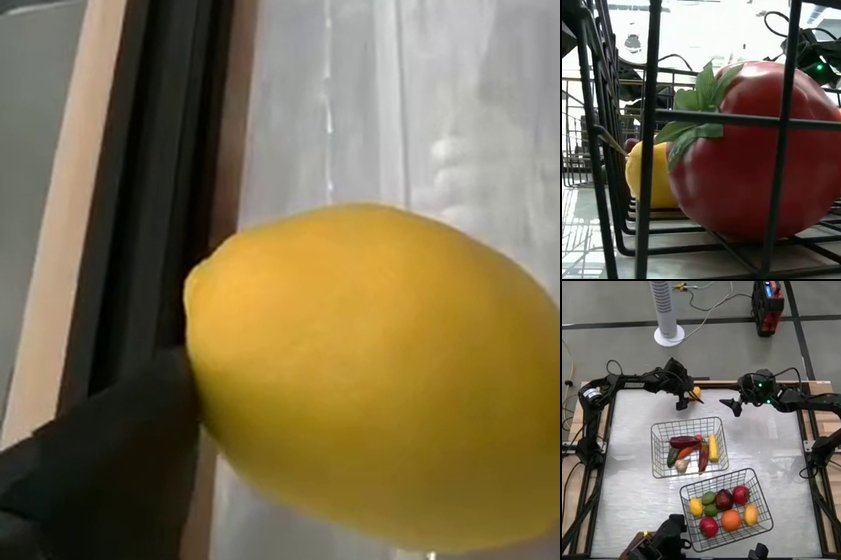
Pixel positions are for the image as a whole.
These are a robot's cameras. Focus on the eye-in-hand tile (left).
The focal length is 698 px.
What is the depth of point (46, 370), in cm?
14.3
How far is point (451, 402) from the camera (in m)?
0.091
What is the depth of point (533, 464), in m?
0.095
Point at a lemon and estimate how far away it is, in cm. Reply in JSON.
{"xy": [389, 376], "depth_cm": 9.1}
